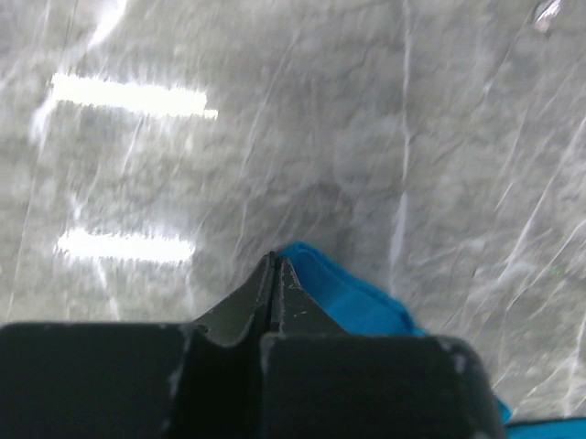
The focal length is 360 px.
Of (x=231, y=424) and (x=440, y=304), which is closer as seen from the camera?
(x=231, y=424)

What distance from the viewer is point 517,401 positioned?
7.84 inches

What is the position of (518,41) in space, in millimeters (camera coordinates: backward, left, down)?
(-136, -87, -69)

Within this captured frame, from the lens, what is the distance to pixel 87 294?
14.8 cm

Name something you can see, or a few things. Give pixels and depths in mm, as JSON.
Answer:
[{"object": "teal t-shirt", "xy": [352, 300], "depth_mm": 161}]

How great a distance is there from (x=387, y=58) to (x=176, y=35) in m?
0.08

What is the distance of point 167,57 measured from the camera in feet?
0.41

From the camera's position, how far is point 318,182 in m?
0.14

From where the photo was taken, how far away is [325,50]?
129 millimetres

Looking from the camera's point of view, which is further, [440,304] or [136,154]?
[440,304]

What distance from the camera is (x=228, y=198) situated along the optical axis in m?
0.14

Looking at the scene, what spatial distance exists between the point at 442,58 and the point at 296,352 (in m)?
0.14

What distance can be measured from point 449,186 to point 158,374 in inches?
5.78

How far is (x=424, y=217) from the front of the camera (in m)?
0.15

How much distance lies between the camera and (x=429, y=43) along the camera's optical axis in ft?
0.43

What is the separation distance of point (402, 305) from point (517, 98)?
0.10 meters

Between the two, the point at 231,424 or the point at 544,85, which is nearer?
the point at 231,424

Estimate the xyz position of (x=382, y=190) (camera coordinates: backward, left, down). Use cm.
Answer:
(-14.9, -3.8, -1.3)
